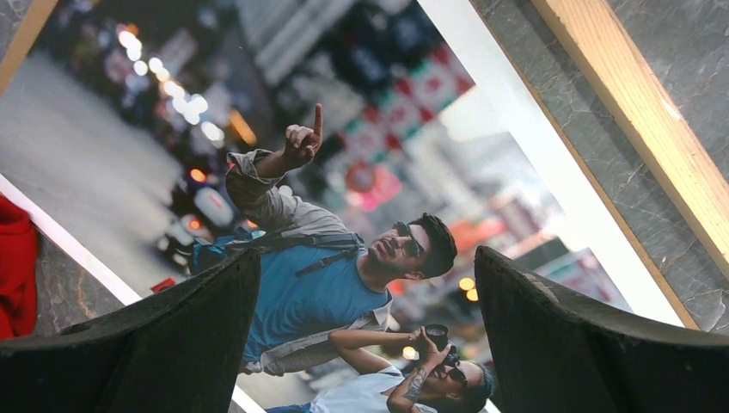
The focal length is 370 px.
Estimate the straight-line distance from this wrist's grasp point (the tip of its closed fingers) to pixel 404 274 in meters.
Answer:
0.08

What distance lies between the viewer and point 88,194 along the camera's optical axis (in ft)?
0.78

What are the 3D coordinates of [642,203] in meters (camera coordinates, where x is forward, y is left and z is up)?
(0.182, -0.134, 0.002)

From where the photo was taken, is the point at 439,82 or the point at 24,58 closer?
the point at 439,82

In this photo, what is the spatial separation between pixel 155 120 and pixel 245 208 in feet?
0.23

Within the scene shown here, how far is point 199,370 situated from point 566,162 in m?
0.17

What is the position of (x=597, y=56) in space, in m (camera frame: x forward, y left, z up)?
(0.158, -0.097, 0.065)

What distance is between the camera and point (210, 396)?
0.334ft

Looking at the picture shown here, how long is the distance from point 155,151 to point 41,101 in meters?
0.07

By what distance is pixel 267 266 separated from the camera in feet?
0.78

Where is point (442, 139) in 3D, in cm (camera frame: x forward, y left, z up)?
(18.5, -3.6, 3.3)

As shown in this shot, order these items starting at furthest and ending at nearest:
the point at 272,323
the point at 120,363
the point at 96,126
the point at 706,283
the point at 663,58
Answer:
the point at 272,323 > the point at 96,126 > the point at 706,283 > the point at 663,58 > the point at 120,363

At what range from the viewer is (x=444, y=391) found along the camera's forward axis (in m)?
0.25

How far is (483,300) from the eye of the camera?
0.445ft

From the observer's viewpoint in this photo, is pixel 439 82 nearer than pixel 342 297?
Yes

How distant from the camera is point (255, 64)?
0.19m

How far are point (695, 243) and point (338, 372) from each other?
226mm

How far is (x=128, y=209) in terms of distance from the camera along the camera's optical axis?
0.781 ft

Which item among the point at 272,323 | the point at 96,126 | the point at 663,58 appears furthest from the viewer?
the point at 272,323

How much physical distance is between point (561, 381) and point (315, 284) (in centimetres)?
17.3

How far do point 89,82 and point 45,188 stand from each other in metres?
0.09

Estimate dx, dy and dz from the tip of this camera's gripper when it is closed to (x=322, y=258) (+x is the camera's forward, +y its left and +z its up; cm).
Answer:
(7.8, 2.7, -1.3)

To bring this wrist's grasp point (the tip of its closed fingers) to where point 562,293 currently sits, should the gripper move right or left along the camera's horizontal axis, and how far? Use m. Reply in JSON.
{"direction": "right", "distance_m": 0.051}

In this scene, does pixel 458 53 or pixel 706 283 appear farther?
pixel 706 283

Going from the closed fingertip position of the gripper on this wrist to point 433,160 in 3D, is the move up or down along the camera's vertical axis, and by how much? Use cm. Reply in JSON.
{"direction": "up", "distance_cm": 4.2}

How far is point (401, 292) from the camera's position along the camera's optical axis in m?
0.23

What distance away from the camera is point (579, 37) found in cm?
15.7
